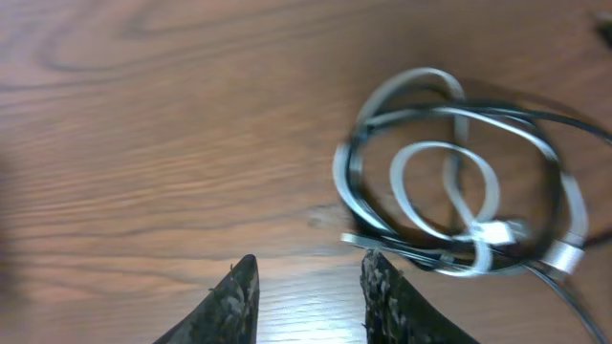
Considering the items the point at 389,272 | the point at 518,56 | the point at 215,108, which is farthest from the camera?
the point at 215,108

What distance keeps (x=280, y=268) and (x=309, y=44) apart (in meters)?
0.176

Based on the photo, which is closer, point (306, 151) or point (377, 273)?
point (377, 273)

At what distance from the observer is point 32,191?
0.298m

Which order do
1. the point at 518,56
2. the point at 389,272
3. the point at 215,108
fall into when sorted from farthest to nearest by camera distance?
1. the point at 215,108
2. the point at 518,56
3. the point at 389,272

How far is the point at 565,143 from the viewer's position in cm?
20.0

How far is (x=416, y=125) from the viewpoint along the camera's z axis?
0.728ft

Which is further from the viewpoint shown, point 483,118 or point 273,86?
point 273,86

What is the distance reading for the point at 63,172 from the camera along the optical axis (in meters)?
0.291

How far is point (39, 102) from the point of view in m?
0.304

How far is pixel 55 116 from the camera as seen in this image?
0.978ft

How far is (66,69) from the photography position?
29.9cm

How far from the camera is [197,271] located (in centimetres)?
25.3

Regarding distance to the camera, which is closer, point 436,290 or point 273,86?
point 436,290

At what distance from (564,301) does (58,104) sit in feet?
1.446

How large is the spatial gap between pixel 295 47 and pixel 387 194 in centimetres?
13.6

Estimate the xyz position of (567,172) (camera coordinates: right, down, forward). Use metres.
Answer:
(0.170, 0.001, 0.198)

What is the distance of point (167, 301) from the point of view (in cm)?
25.7

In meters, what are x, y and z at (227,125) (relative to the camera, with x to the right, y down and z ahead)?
(-0.063, -0.037, 0.256)

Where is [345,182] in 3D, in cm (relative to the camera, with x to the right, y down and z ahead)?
(3.1, 0.8, 23.0)

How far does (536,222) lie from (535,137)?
0.056 metres

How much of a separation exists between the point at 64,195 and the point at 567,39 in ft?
1.389

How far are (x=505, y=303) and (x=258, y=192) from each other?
0.613 feet
